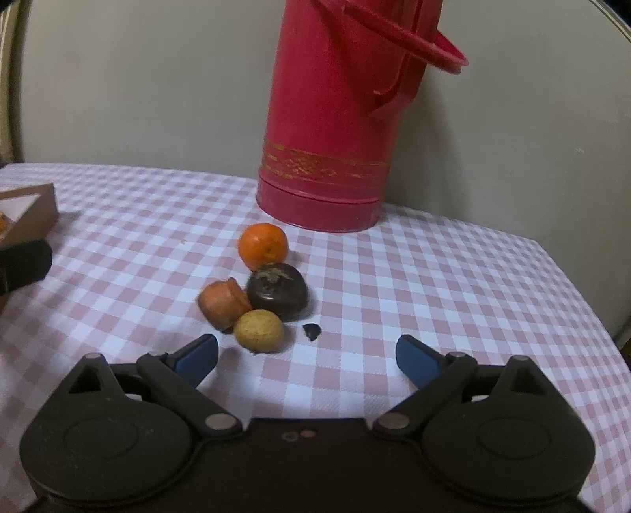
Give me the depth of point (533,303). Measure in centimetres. 26 cm from the camera.
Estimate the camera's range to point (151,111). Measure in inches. 15 in.
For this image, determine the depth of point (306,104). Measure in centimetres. 24 cm.
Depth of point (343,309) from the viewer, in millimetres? 213 mm.
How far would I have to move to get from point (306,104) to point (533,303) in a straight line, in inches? Estimated: 13 in.
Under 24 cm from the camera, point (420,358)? Yes.
